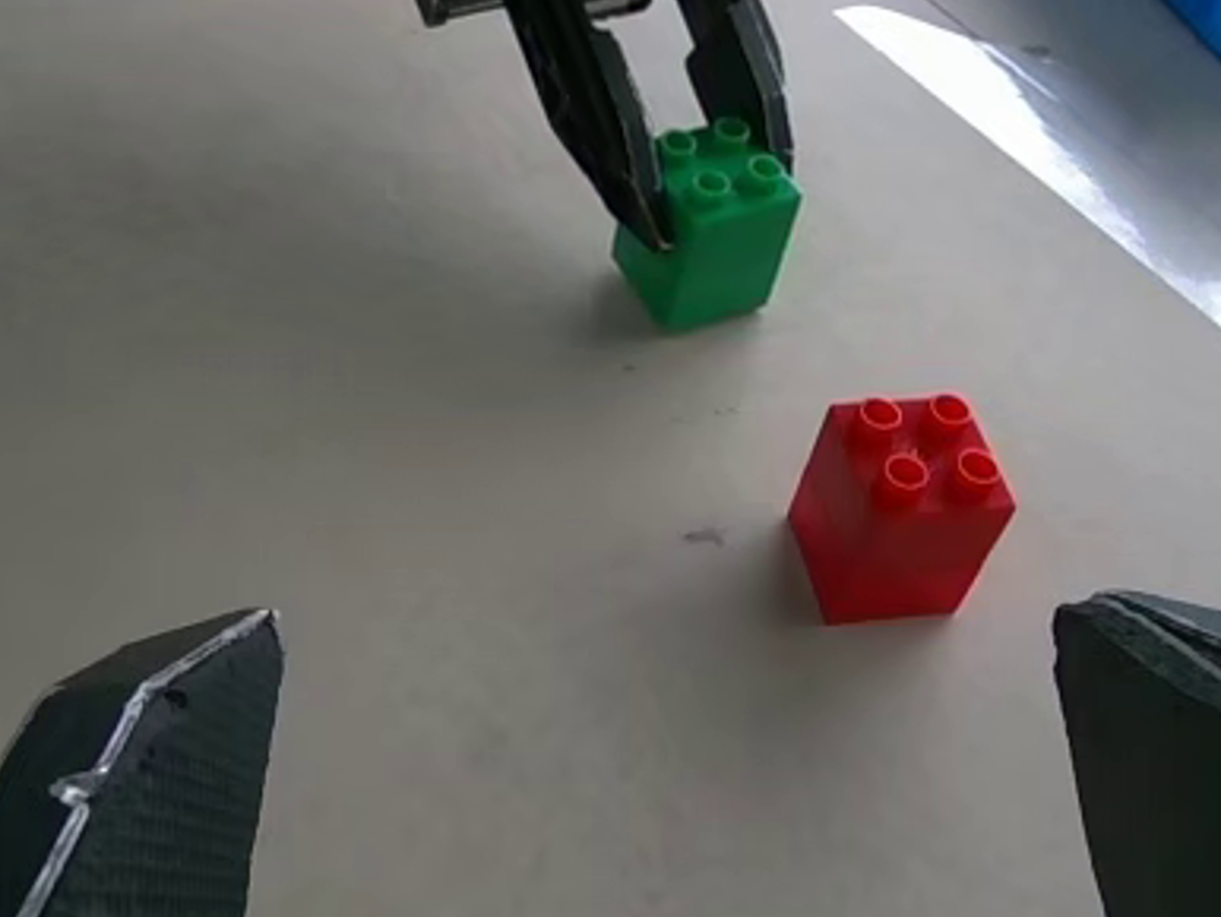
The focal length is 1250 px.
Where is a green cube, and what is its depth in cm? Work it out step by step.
Location: (735, 203)
Endpoints: (667, 328), (751, 133)
Apparent span = √((751 - 667)² + (328 - 133)²) = 212 px
Actual span ≈ 5.4 cm
Depth = focal length · actual span / apparent span = 1250 · 5.4 / 212 = 31.8 cm
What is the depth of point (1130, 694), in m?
0.09
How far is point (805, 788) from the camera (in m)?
0.23
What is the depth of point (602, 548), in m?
0.27
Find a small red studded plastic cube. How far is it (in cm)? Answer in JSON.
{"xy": [906, 504], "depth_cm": 23.9}
